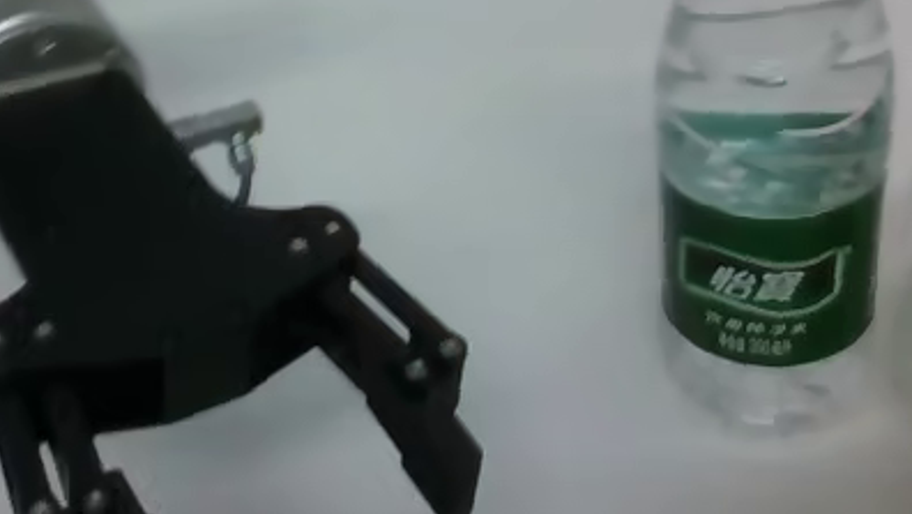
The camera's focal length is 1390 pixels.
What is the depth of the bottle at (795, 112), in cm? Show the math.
Physical span ≈ 5.8 cm
Endpoints: (657, 112), (892, 112)
Span in pixels = 892 − 657 = 235 px
Distance = focal length × physical span ÷ span in pixels = 1390 × 5.8 ÷ 235 = 34.3 cm
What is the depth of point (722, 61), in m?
0.35
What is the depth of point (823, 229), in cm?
36.3
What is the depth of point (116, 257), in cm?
30.3
